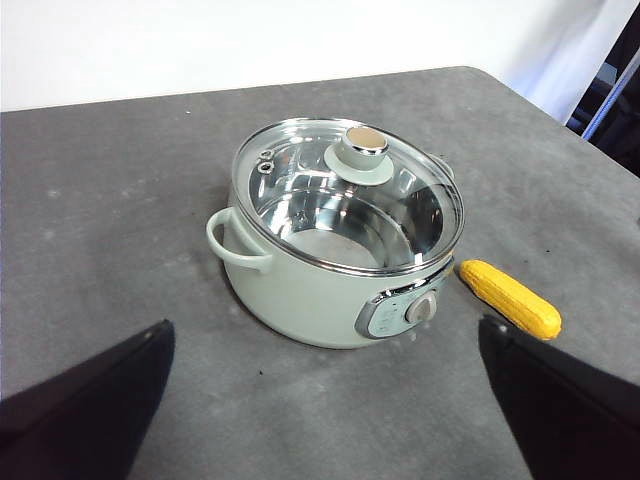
what sideways move puts the gripper in line with the pot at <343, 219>?
2.1 centimetres to the right
Looking at this photo, what's the depth of the pot?
~57.7 centimetres
Does the round knob at <423, 309> sit on the left-hand side of the gripper in this picture?
nope
what sideways move puts the gripper in line with the lid?
2.5 centimetres to the right
From the tips of the fingers, how far forward along the approach axis is the lid?
~42.5 centimetres
